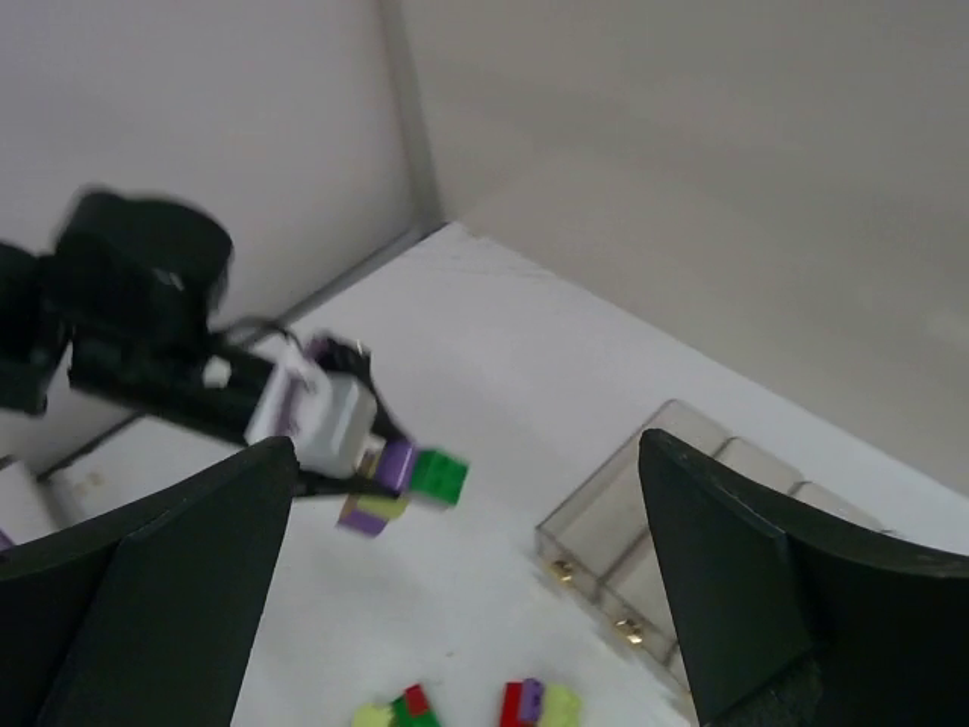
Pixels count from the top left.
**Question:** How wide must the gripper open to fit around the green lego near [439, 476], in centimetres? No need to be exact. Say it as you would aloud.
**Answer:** Three centimetres.

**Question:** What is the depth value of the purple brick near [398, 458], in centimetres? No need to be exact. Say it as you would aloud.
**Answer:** Forty-one centimetres.

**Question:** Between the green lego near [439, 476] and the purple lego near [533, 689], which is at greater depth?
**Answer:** The purple lego.

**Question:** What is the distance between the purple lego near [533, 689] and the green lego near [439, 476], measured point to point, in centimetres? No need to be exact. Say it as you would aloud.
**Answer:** Twenty-three centimetres.

